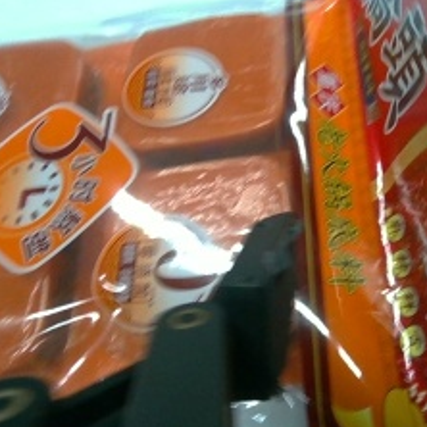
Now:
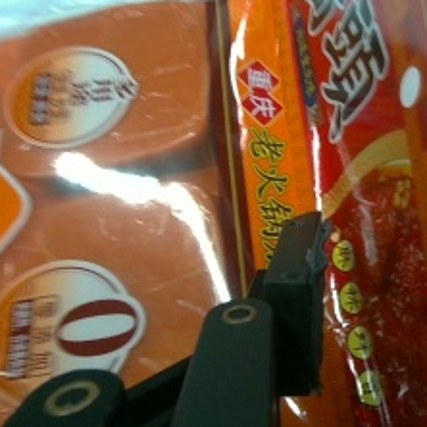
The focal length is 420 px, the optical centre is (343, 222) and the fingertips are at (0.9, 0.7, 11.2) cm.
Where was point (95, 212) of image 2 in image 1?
[189, 178]
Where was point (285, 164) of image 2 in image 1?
[346, 151]
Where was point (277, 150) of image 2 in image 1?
[339, 140]
